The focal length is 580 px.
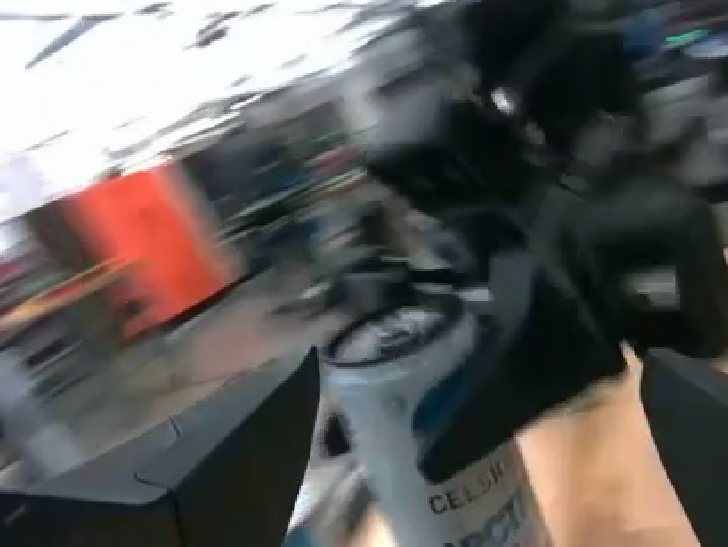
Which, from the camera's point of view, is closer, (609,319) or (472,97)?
(609,319)

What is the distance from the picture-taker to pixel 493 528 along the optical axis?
195 millimetres

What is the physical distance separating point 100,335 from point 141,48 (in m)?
2.15

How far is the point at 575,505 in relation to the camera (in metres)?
0.48

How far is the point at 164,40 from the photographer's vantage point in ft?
14.78

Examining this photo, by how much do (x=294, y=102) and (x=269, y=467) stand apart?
15.916ft

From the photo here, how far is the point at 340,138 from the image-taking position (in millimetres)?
4780

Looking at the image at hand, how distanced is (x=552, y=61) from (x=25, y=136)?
16.000 feet

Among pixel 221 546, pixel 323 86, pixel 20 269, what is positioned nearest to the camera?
pixel 221 546

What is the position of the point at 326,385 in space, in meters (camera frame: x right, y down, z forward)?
(-0.012, 0.039, 0.205)

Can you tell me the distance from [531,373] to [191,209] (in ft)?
15.26

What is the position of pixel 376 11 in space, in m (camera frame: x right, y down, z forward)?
(0.111, -2.126, 4.678)

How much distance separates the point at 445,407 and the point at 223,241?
4.65m

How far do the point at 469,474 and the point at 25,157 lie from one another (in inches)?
193.32

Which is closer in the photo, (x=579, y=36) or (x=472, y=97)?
(x=472, y=97)

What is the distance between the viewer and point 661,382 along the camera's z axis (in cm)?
9.4

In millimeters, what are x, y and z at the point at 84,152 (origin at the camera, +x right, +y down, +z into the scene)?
(-2039, -893, 4477)

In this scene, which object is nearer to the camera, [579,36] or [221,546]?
[221,546]

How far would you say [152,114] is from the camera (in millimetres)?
4561

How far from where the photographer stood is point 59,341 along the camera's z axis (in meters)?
4.37

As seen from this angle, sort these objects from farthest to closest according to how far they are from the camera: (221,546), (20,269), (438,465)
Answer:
(20,269) → (438,465) → (221,546)

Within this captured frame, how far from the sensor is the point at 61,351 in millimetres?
4360

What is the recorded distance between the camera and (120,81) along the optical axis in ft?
14.77
